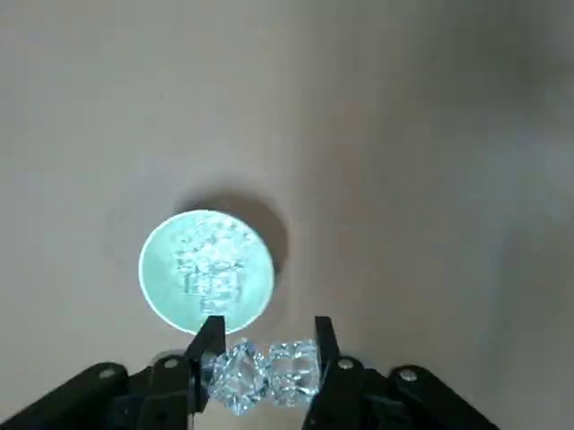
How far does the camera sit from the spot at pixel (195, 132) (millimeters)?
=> Roughly 379 mm from the viewpoint.
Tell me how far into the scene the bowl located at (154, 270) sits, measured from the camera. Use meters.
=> About 0.387 m from the camera.
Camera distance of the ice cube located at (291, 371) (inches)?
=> About 5.4 in.
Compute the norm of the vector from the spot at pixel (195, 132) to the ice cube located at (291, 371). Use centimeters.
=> Somewhere around 30.6 cm.
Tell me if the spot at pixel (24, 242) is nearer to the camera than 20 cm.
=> no
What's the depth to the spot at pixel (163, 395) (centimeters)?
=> Maybe 8.5 cm.
